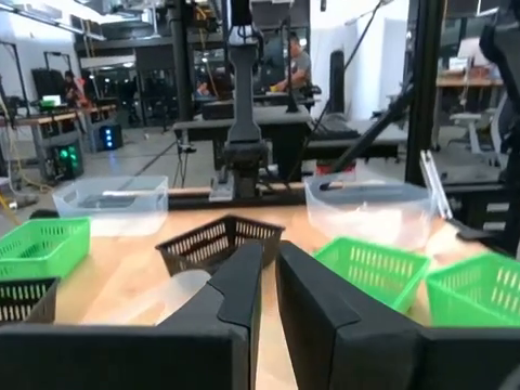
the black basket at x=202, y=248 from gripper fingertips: 0.429 m
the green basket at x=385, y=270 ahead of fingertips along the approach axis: 0.270 m
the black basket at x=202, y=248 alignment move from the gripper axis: Left by 0.058 m, then down by 0.197 m
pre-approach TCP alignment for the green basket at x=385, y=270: Right by 0.172 m, then down by 0.170 m
